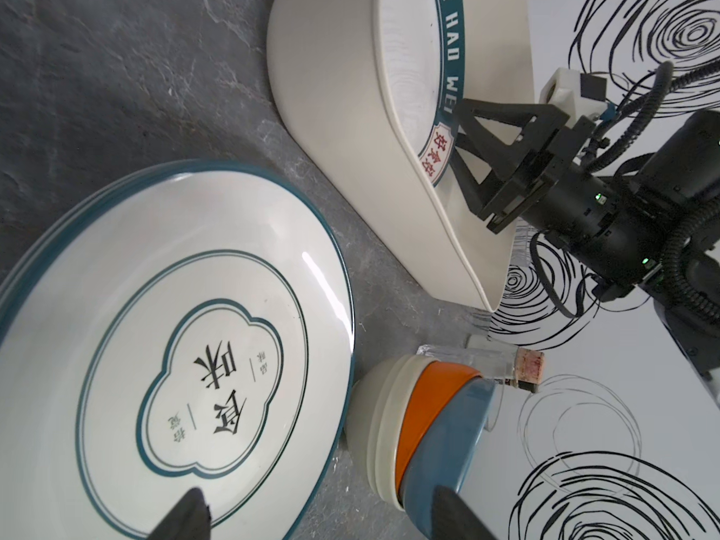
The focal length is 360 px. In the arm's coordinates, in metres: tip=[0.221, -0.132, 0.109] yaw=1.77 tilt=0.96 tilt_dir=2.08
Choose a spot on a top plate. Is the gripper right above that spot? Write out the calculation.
Top plate: at (154, 374)
Spot straight below the gripper: (132, 400)
Error right in the image ≈ 0.011 m
Error up in the image ≈ 0.007 m
Image right, in the arm's axes = (cos(yaw), sin(yaw)) = (cos(1.77), sin(1.77)) = (-0.198, 0.980)
Image up, in the arm's axes = (-sin(yaw), cos(yaw)) = (-0.980, -0.198)
Move = error right * image right + error up * image up = 0.011 * (-0.198, 0.980) + 0.007 * (-0.980, -0.198) = (-0.009, 0.009) m
New position = tip + move = (0.221, -0.132) + (-0.009, 0.009) = (0.212, -0.123) m
Distance to move = sqrt((-0.009)^2 + 0.009^2) = 0.013 m
Lined up (within 0.02 m)? 0.013 < 0.02, so yes
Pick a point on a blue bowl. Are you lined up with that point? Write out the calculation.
Blue bowl: at (442, 458)
Spot straight below the gripper: (132, 400)
Error right in the image ≈ 0.149 m
Error up in the image ≈ -0.074 m
Image right, in the arm's axes = (cos(yaw), sin(yaw)) = (cos(1.77), sin(1.77)) = (-0.198, 0.980)
Image up, in the arm's axes = (-sin(yaw), cos(yaw)) = (-0.980, -0.198)
Move = error right * image right + error up * image up = 0.149 * (-0.198, 0.980) + (-0.074) * (-0.980, -0.198) = (0.043, 0.161) m
New position = tip + move = (0.221, -0.132) + (0.043, 0.161) = (0.264, 0.029) m
Distance to move = sqrt(0.043^2 + 0.161^2) = 0.167 m
Lined up (within 0.02 m)? 0.167 >= 0.02, so no
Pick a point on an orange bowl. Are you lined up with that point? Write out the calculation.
Orange bowl: at (442, 379)
Spot straight below the gripper: (132, 400)
Error right in the image ≈ 0.188 m
Error up in the image ≈ -0.041 m, ignoring height (the point only appears above the landing spot because of the viewpoint)
Image right, in the arm's axes = (cos(yaw), sin(yaw)) = (cos(1.77), sin(1.77)) = (-0.198, 0.980)
Image up, in the arm's axes = (-sin(yaw), cos(yaw)) = (-0.980, -0.198)
Move = error right * image right + error up * image up = 0.188 * (-0.198, 0.980) + (-0.041) * (-0.980, -0.198) = (0.003, 0.192) m
New position = tip + move = (0.221, -0.132) + (0.003, 0.192) = (0.224, 0.060) m
Distance to move = sqrt(0.003^2 + 0.192^2) = 0.192 m
Lined up (within 0.02 m)? 0.192 >= 0.02, so no
